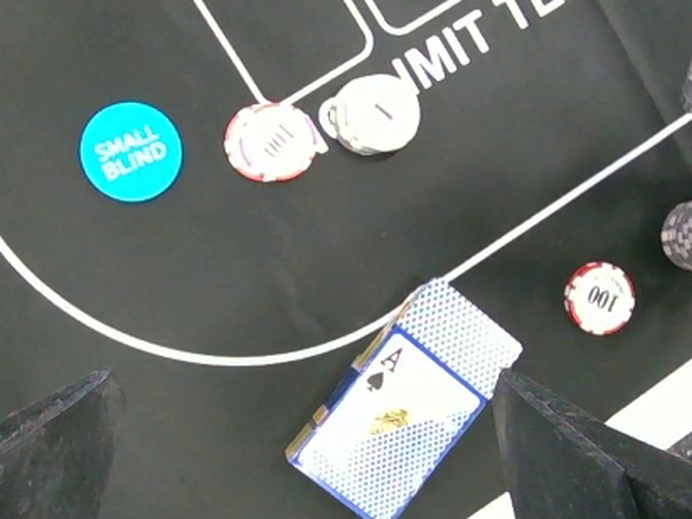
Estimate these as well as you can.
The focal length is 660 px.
<question>how far is the red-and-white chip at pixel x=601, y=299 from the blue button at pixel x=130, y=147 in real life
Give it in millimeters.</question>
<answer>269 mm</answer>
<question>Looking at the red-and-white chip at pixel x=601, y=299, how wide is it? Give it in millimeters.</question>
<answer>41 mm</answer>
<question>How wide is the blue button from the gripper's point of view? Give it in millimeters.</question>
<answer>51 mm</answer>
